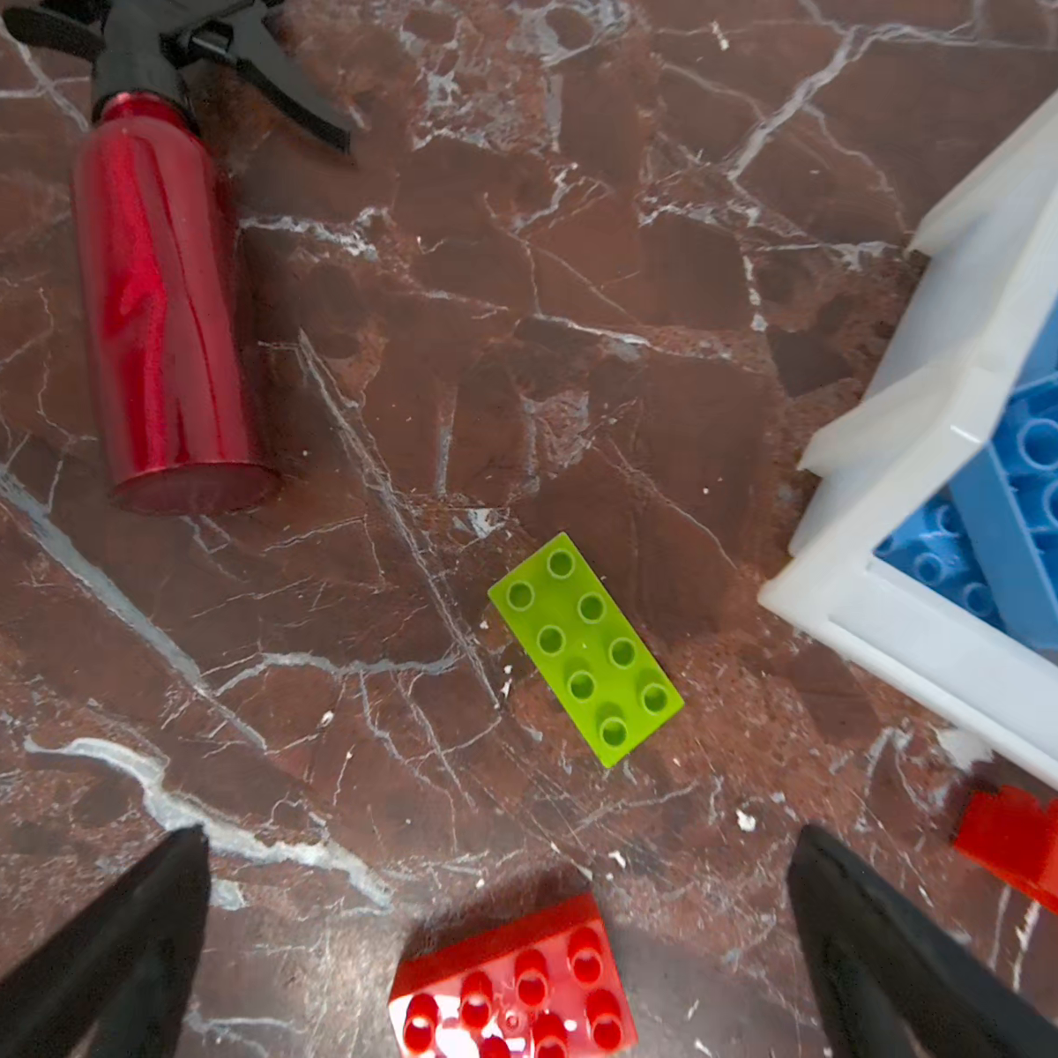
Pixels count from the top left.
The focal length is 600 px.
### If the robot kept only the left half of the image, would the red spray bottle at (149,189) still be visible?
Yes

### If the red spray bottle at (149,189) drifted to the left in the image, would it gain clearance from the lime green studded plastic brick at (607,681)?
Yes

